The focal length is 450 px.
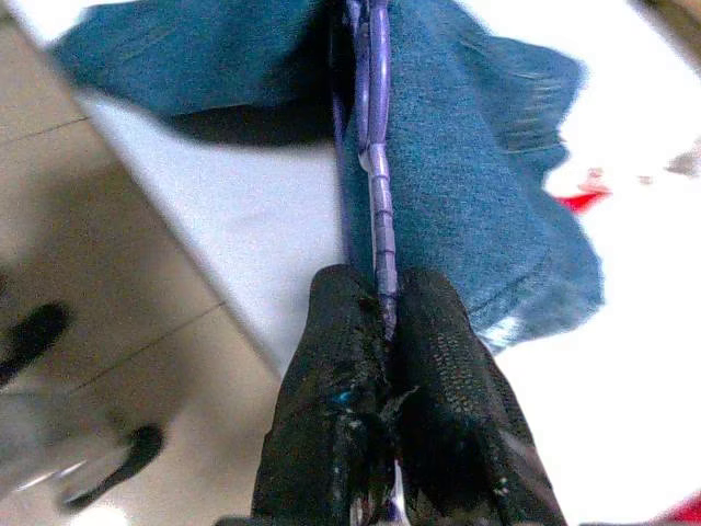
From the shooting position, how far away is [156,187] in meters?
0.252

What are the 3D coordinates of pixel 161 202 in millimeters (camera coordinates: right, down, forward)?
(-107, -32, 251)

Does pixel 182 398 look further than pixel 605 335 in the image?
Yes

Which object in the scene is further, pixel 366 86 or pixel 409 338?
pixel 366 86

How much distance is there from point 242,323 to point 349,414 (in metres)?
0.200

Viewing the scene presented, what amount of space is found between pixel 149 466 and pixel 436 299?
852 millimetres

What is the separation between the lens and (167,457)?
2.543ft

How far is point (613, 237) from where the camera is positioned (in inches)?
11.66

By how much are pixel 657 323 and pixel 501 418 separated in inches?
10.31

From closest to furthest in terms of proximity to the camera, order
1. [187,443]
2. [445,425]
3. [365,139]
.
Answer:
[445,425]
[365,139]
[187,443]

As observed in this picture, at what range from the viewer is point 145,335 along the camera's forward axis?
0.845 m

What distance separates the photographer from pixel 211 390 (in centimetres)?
83.7

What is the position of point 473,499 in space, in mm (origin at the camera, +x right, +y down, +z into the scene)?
(15, 30, 54)

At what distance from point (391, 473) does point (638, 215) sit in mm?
325

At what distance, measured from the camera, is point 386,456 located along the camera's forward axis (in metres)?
0.061

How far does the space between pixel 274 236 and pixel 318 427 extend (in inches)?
8.64

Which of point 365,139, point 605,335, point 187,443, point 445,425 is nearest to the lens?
point 445,425

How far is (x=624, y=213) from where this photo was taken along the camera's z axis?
31.1cm

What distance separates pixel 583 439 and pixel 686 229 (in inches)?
7.39

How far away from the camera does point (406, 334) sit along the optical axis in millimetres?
71

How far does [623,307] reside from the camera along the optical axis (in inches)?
10.26

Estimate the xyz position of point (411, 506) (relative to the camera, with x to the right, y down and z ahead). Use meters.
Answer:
(0.009, 0.036, 0.064)
